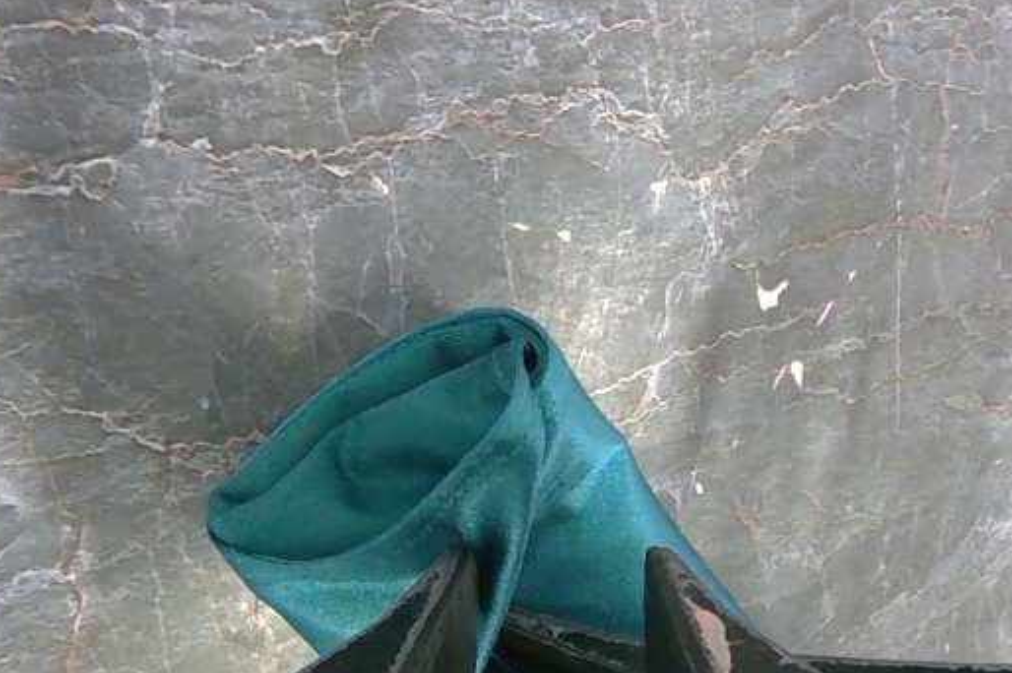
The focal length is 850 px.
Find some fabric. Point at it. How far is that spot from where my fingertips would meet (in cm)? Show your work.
Where the fingertips would meet: pixel (557, 567), depth ≈ 14.9 cm
Fabric: pixel (453, 447), depth ≈ 14.5 cm
Ahead = object depth - fingertip depth = 14.5 - 14.9 = -0.4 cm
Right of the fingertips ≈ -1.8 cm
Down from the fingertips ≈ -2.1 cm
Total distance = √(ahead² + right² + down²) = √((-0.4)² + (-1.8)² + (-2.1)²) = 2.8 cm
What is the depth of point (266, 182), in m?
0.141
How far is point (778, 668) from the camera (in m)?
0.092
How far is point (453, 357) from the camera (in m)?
0.152
